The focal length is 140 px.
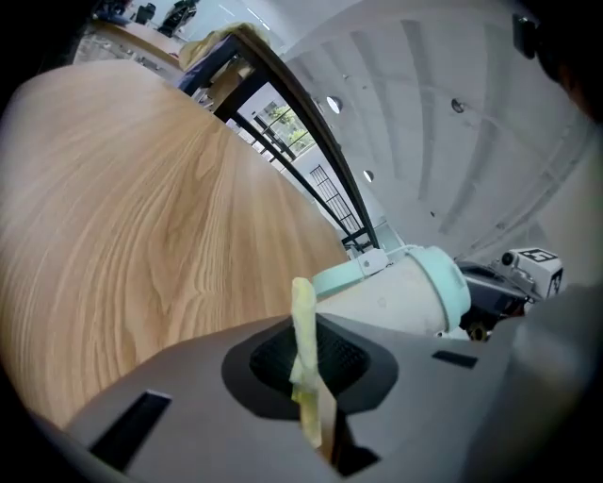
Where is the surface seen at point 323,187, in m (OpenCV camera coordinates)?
(0.990, -2.385, 5.934)

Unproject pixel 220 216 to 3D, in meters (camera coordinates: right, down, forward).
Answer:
(-0.105, -0.033, 0.170)

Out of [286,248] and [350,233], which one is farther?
[350,233]

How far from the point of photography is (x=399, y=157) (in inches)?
140.62

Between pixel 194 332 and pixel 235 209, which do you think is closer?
pixel 194 332

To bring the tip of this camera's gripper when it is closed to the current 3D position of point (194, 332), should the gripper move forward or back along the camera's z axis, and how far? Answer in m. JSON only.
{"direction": "back", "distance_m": 0.025}

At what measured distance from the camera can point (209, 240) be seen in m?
0.14

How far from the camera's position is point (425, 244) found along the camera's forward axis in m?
4.13

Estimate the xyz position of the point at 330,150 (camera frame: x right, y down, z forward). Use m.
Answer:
(0.136, -0.424, 0.588)

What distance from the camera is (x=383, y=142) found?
372.0 cm

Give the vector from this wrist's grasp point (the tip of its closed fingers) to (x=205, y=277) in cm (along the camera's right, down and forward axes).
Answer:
(-9.8, -2.0, 0.8)

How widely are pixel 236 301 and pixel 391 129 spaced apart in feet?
16.70

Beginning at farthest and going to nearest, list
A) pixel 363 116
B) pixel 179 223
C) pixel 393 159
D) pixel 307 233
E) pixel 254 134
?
1. pixel 393 159
2. pixel 363 116
3. pixel 254 134
4. pixel 307 233
5. pixel 179 223

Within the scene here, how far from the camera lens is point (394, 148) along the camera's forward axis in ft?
11.56

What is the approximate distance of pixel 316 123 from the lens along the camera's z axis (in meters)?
0.47

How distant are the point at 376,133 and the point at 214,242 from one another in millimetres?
5613

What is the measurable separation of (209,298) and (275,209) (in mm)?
242

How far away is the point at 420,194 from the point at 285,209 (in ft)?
18.17

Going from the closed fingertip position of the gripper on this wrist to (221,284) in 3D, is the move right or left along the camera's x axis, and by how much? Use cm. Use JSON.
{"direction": "left", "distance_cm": 8.7}

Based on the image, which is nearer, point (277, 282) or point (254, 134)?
point (277, 282)

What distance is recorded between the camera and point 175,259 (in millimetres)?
101

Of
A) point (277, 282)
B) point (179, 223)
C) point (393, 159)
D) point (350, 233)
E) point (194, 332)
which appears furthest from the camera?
point (393, 159)

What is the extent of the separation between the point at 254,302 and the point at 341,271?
0.11 meters

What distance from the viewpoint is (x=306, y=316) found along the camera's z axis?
0.09m

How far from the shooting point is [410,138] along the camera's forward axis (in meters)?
2.68

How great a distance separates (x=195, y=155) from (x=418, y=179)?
17.632 ft

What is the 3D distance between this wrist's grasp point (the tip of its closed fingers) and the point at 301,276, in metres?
0.15
